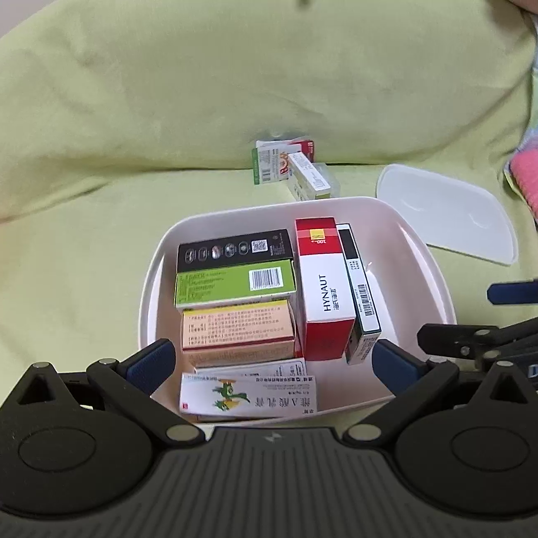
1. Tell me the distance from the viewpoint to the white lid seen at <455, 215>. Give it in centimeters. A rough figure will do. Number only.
50
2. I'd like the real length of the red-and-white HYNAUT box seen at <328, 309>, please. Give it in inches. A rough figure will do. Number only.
6
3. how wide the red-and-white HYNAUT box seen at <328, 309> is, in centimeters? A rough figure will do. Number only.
5
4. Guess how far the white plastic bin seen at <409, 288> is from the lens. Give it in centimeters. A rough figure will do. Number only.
33
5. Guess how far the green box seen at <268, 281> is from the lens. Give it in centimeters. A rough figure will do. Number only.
30
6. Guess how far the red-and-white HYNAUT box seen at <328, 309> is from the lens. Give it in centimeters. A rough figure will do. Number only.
27
